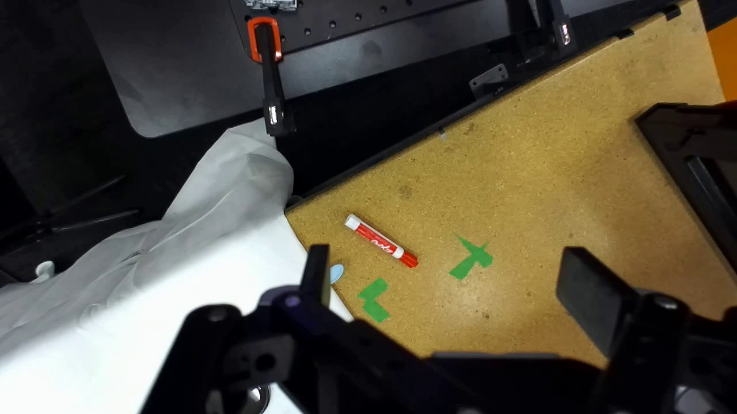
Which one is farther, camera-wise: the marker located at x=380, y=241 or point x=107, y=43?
My answer is the marker located at x=380, y=241.
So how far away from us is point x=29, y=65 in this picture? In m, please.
I'd estimate 1.172 meters.
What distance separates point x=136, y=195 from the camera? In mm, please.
Roughly 1280 millimeters from the viewpoint.
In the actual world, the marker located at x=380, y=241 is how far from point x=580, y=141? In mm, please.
My estimate is 302 millimeters.
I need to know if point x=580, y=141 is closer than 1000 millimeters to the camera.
Yes.
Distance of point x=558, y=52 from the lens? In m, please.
Approximately 0.428 meters.
